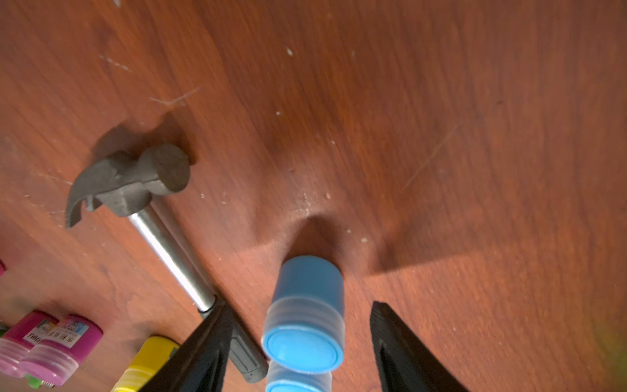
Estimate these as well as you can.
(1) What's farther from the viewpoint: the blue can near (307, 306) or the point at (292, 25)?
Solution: the blue can near (307, 306)
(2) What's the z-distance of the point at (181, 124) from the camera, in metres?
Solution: 0.080 metres
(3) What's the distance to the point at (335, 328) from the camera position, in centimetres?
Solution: 8.0 centimetres
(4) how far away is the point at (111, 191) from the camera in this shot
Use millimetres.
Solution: 81 millimetres
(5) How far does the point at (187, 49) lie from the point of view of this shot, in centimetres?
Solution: 6.7 centimetres
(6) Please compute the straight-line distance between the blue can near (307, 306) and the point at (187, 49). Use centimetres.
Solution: 9.0 centimetres
